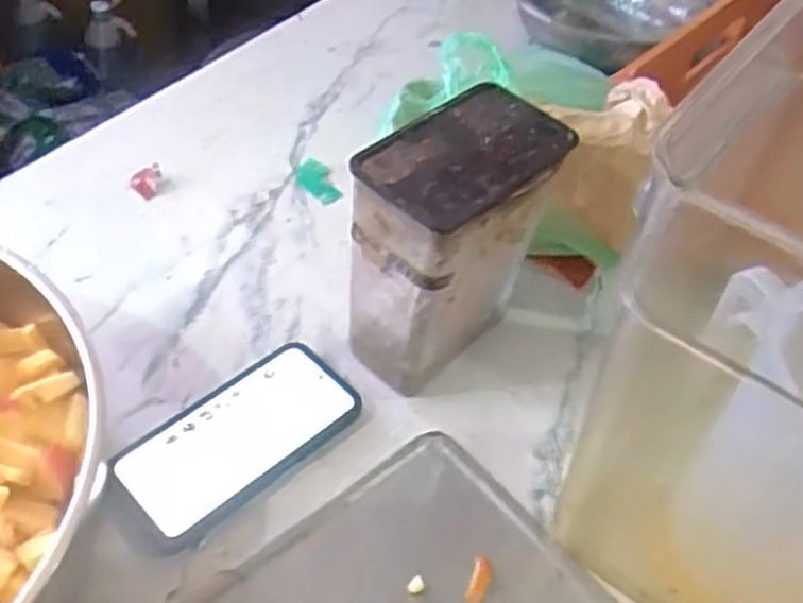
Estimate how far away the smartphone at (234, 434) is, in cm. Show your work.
Edge pixels: (131, 511), (327, 364)
Real size across the line of sight ≈ 16.7 cm
Apparent size = √((327 - 131)² + (511 - 364)²) = 245 px
Focal length ≈ 830 px
Depth = focal length × real size / apparent size = 830 × 16.7 / 245 = 56.6 cm
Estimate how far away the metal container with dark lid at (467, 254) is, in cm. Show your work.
Edge pixels: (497, 84), (373, 373)
Real size across the line of sight ≈ 21.8 cm
Apparent size = √((497 - 373)² + (373 - 84)²) = 314 px
Depth = focal length × real size / apparent size = 830 × 21.8 / 314 = 57.6 cm
